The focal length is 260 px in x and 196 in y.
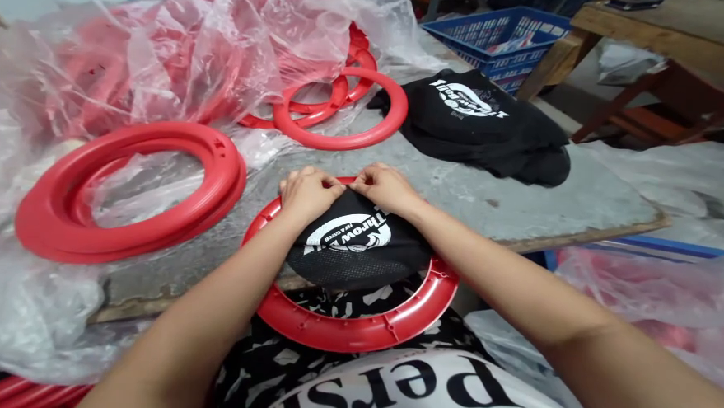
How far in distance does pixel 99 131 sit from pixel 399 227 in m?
0.59

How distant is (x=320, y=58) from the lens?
20.76 inches

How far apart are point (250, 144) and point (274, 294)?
0.35m

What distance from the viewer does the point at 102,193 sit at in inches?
16.11

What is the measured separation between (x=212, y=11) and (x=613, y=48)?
2.56 meters

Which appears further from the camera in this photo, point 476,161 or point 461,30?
point 461,30

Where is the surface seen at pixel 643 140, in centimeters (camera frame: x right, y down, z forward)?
(116.1, -35.2, 112.6)

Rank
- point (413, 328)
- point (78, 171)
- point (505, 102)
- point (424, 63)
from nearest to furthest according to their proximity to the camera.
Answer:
point (413, 328)
point (78, 171)
point (505, 102)
point (424, 63)

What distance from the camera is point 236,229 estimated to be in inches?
16.16

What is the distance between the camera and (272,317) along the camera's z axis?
13.04 inches

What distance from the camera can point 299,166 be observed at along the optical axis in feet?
1.57

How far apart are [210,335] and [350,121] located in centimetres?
50.8

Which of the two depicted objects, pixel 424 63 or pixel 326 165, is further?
pixel 424 63

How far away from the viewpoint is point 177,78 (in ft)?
1.41

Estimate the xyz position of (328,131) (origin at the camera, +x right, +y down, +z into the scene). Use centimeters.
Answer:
(-7.1, -20.4, 52.4)

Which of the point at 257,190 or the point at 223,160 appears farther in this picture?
the point at 257,190

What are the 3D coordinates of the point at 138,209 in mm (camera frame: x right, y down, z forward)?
(-370, 12, 410)

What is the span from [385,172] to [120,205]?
437 mm

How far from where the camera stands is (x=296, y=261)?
1.262ft

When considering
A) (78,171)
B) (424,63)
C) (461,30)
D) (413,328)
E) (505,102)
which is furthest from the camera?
(461,30)

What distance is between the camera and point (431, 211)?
338 millimetres

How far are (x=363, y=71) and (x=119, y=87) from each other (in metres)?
0.49

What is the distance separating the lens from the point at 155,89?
15.88 inches
